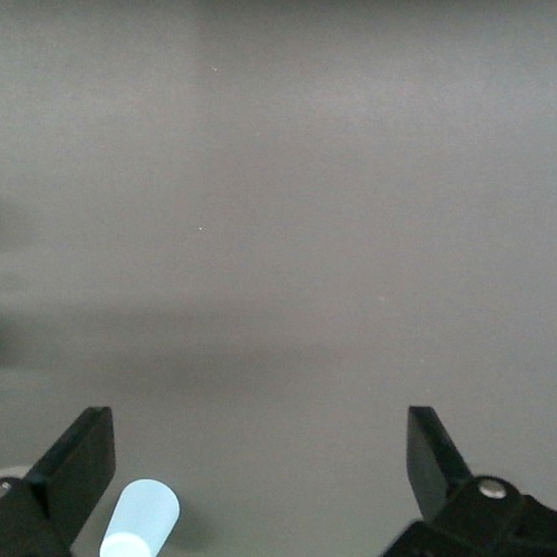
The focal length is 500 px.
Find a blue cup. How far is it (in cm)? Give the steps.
Location: (137, 521)
Edge pixels: (112, 512), (169, 534)
Size in pixels = sqrt((169 - 112)^2 + (534 - 512)^2) = 61 px
Actual size: about 7.0 cm
Distance = focal length * actual size / size in pixels = 500 * 7.0 / 61 = 57.4 cm
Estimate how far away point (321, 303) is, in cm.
56.8
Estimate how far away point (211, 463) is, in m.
0.607
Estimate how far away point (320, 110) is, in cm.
53.3
